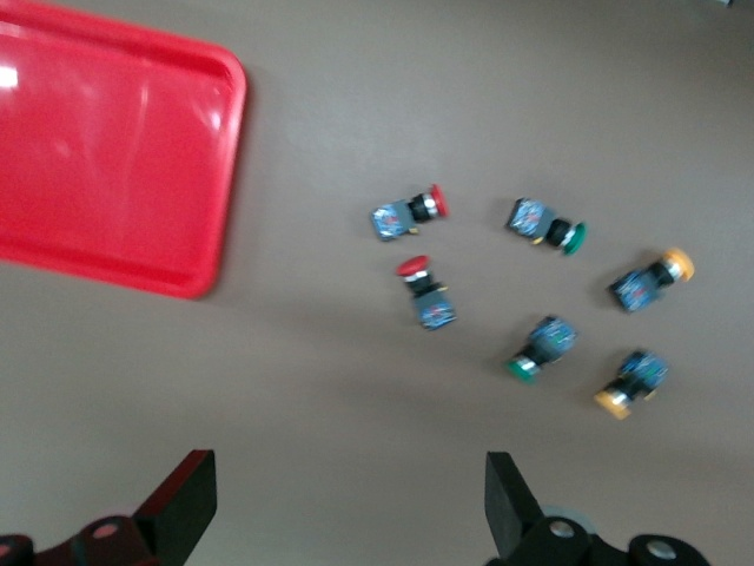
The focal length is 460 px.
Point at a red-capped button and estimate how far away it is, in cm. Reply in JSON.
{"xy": [417, 264], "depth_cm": 49.4}
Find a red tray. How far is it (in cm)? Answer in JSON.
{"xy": [121, 112], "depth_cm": 49.1}
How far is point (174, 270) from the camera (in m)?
0.514
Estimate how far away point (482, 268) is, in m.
0.523
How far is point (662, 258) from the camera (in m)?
0.514
